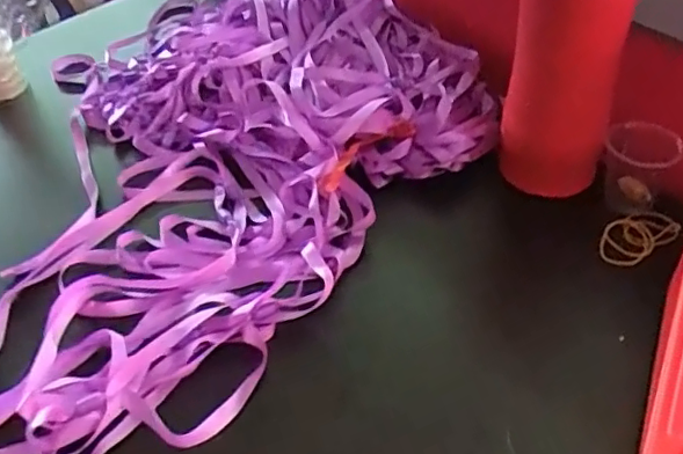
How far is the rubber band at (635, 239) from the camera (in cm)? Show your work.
Endpoints: (603, 261), (670, 217)
True size: about 5.5 cm
Size in the image = sqrt((670 - 603)^2 + (261 - 217)^2) = 80 px
Focal length: about 670 px
Depth = focal length * true size / size in the image = 670 * 5.5 / 80 = 46.1 cm
